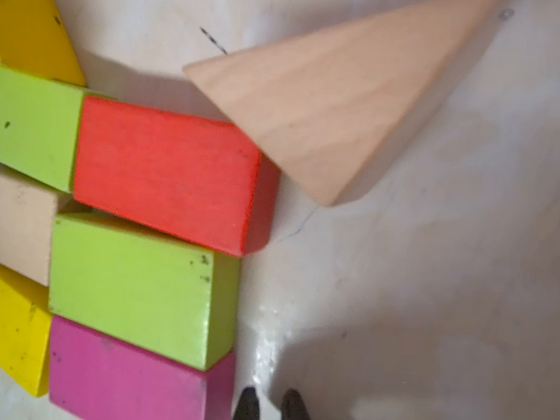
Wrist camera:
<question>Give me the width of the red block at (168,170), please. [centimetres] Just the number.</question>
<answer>2.9</answer>
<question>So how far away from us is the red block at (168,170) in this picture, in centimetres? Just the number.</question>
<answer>9.7</answer>
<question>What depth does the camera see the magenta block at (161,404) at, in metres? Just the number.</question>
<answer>0.102</answer>
